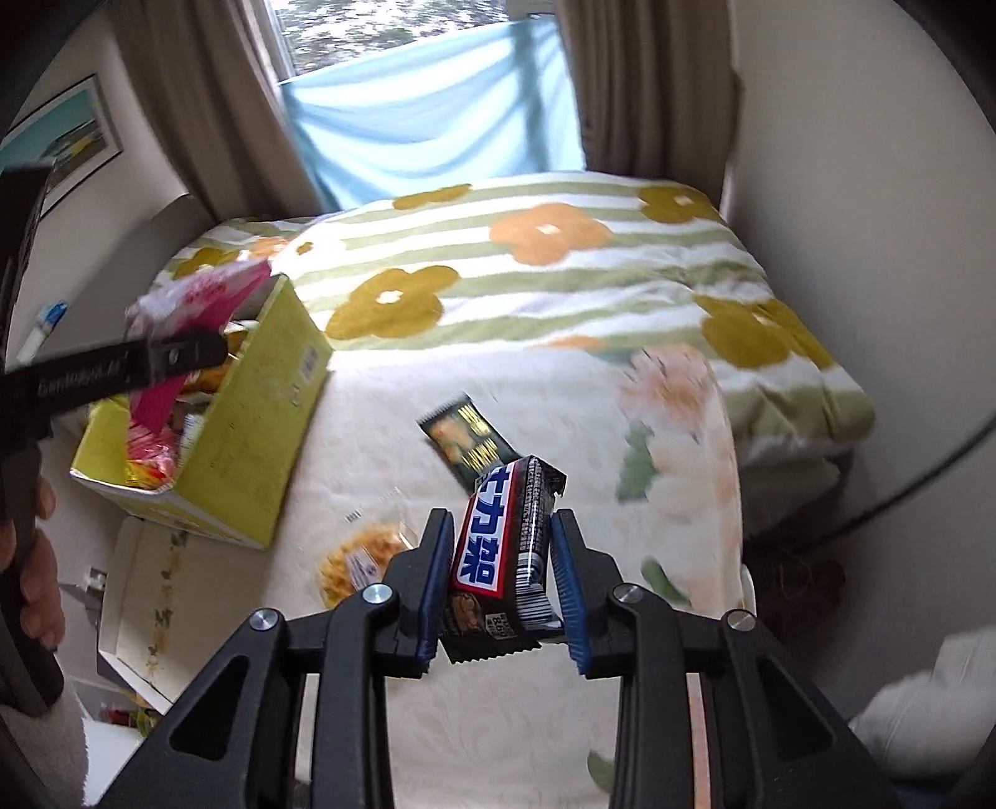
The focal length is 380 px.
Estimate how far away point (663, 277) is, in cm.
65.8
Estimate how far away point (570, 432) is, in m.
0.30
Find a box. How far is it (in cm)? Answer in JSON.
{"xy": [226, 493], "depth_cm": 23.3}
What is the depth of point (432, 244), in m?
0.83
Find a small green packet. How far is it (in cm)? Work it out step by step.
Position in the image: (472, 447)
Edge pixels: (443, 457), (489, 424)
Size in pixels = √((489 − 443)² + (457 − 424)²) = 57 px
Real size ≈ 4.6 cm
Distance = focal length × real size ÷ size in pixels = 380 × 4.6 ÷ 57 = 30.7 cm
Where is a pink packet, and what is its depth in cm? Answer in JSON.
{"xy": [205, 299], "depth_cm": 13.5}
